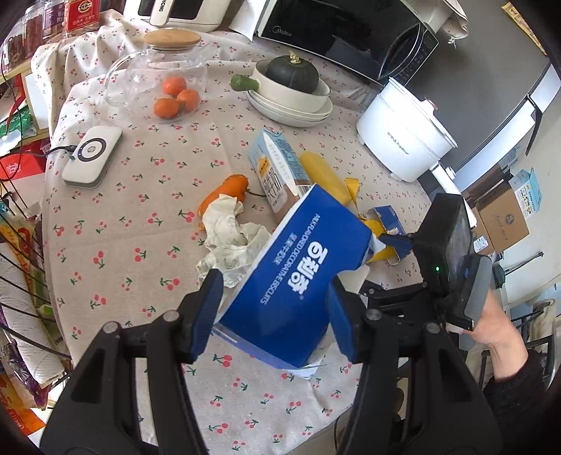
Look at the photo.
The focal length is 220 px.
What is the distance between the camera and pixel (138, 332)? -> The depth is 6.2 centimeters.
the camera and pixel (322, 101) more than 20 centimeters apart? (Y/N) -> Y.
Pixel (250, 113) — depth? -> About 34.6 centimeters.
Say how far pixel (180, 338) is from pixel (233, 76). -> approx 36.1 centimeters
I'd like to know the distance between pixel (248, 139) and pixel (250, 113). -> That's roughly 7.2 centimeters.
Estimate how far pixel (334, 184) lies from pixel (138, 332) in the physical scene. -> I get 27.7 centimeters.
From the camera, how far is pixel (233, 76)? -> Pixel (233, 76) sits about 29.3 centimeters away.
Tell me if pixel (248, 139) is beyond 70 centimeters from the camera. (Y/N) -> N.
